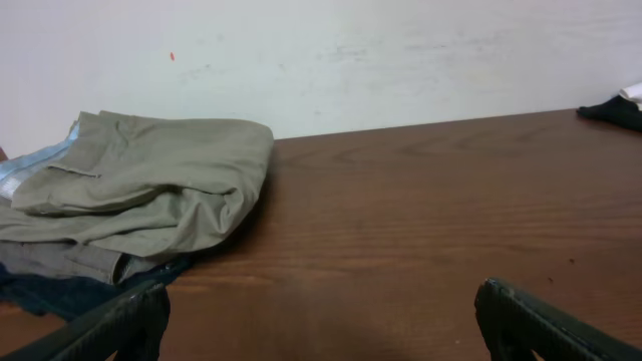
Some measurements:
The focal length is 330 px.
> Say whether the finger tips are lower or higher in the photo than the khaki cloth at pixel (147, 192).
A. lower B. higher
A
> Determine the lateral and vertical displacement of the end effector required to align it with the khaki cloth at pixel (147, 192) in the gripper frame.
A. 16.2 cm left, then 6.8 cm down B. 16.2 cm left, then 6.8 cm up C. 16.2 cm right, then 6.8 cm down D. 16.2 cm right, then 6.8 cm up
A
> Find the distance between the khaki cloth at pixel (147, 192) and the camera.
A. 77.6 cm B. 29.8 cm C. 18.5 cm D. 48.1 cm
B
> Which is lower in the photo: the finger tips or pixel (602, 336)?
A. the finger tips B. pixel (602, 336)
B
